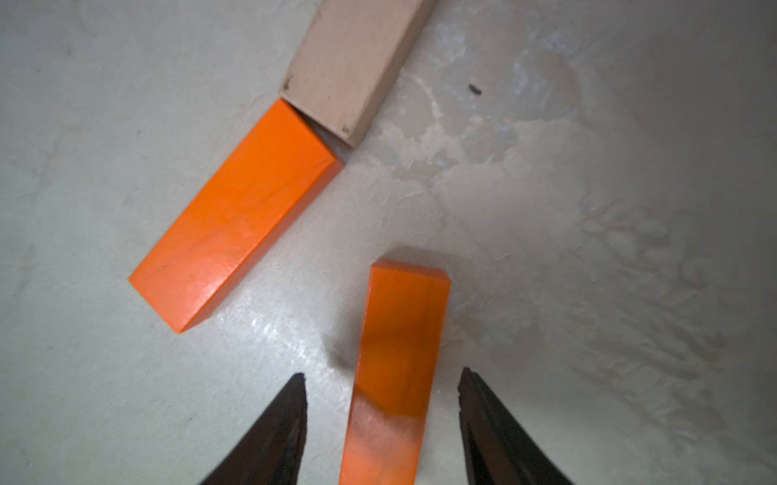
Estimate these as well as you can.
Input: Looking at the image, how far left or right of the fingertips is the orange block near column 281, row 165? Round it. Spell it out.
Output: Left four centimetres
Input: How much up or down, in gripper terms, separates the jaws' aim from the orange block near column 281, row 165? Round it. Spell it out.
Output: Up seven centimetres
Input: Project the fingertip-to-orange block near column 281, row 165 vector onto the approach axis: how long is it? Round it. Spell it out.
Output: Three centimetres
